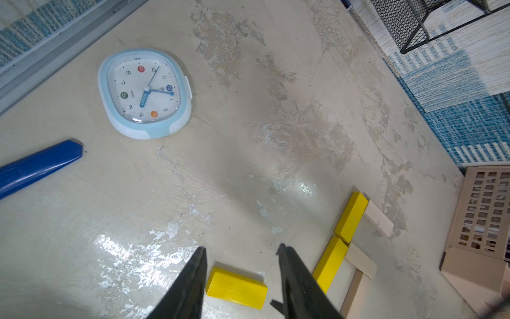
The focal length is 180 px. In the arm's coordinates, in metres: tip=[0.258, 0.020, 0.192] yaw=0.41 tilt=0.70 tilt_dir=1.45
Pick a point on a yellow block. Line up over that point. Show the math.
Yellow block: at (231, 287)
Spot straight below the gripper: (200, 206)
Offset right in the picture: about 0.046 m
Offset up in the picture: about -0.108 m
Picture right, in the arm's axes = (cos(yaw), sin(yaw)) = (cos(0.41), sin(0.41)) = (0.917, 0.399)
Picture up, in the arm's axes = (-sin(yaw), cos(yaw)) = (-0.399, 0.917)
Move = offset right * picture right + offset up * picture up = 0.046 * (0.917, 0.399) + (-0.108) * (-0.399, 0.917) = (0.085, -0.081) m
Target = tip + move = (0.258, 0.020) + (0.085, -0.081) = (0.343, -0.061) m
Length of the move = sqrt(0.085^2 + (-0.081)^2) = 0.117 m
Lined up before the move (within 0.02 m)? 0.117 >= 0.02, so no
